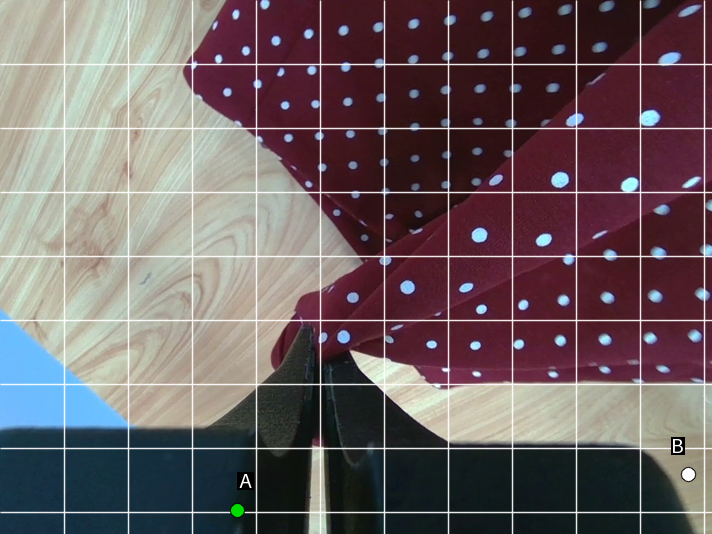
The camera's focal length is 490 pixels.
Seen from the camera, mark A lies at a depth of 3.1 centimetres.
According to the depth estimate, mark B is 25.1 centimetres from the camera.
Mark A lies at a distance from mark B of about 29.3 centimetres.
